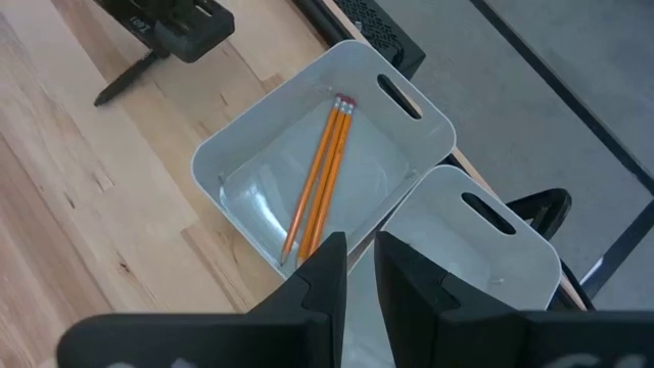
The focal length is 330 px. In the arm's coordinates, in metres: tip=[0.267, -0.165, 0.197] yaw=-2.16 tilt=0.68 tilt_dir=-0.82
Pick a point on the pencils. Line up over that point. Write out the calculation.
Pencils: pixel (319, 179)
Spot straight below the gripper: (298, 272)
Error right in the picture ~ 0.019 m
Error up in the picture ~ 0.091 m
Picture right, in the arm's axes = (cos(yaw), sin(yaw)) = (cos(-2.16), sin(-2.16)) = (-0.556, -0.831)
Picture up, in the arm's axes = (-sin(yaw), cos(yaw)) = (0.831, -0.556)
Move = error right * picture right + error up * picture up = 0.019 * (-0.556, -0.831) + 0.091 * (0.831, -0.556) = (0.065, -0.066) m
Goal = tip + move = (0.267, -0.165) + (0.065, -0.066) = (0.332, -0.231) m
Distance to move = sqrt(0.065**2 + (-0.066)**2) = 0.093 m
Lined up before the move (within 0.02 m)? 0.093 >= 0.02, so no
